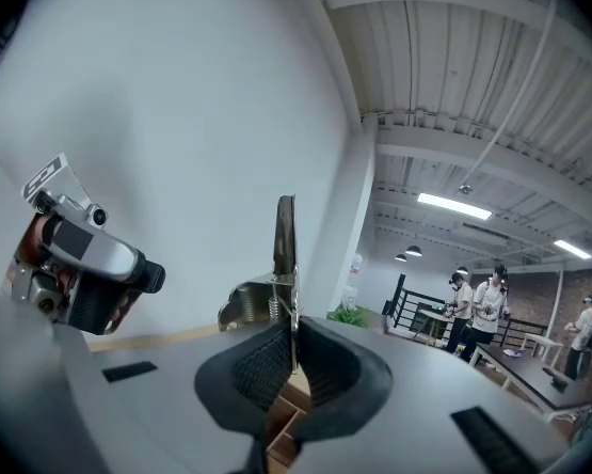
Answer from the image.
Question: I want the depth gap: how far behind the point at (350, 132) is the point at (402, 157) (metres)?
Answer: 0.57 metres

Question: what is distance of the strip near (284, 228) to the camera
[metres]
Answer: 0.12 metres

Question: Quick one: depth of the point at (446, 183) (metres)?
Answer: 2.13 metres

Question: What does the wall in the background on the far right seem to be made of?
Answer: Brick

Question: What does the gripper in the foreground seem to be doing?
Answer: Holding a metal object

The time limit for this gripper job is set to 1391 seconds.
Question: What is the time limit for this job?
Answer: The time limit for this job is 1391 seconds.

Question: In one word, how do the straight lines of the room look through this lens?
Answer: Curved

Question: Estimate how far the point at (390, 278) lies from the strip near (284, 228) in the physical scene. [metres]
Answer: 5.86 metres

